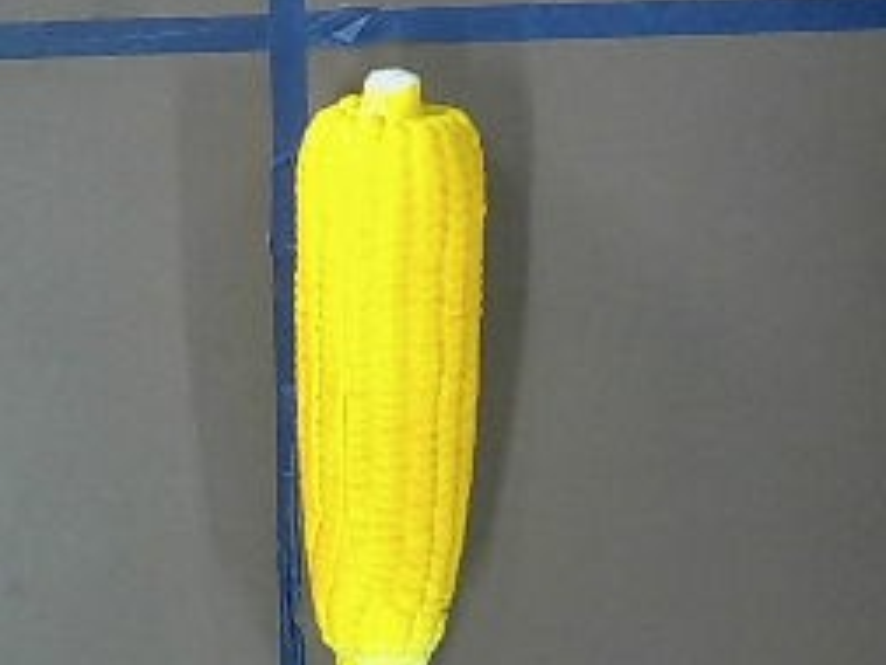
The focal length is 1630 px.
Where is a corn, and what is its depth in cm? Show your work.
Position in the image: (390, 162)
Endpoints: (299, 403), (474, 408)
Apparent size = √((474 − 299)² + (408 − 403)²) = 175 px
Real size ≈ 4.6 cm
Depth = focal length × real size ÷ apparent size = 1630 × 4.6 ÷ 175 = 42.8 cm
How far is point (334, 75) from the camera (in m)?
0.447
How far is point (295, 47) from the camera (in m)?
0.445
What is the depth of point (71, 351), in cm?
45.9
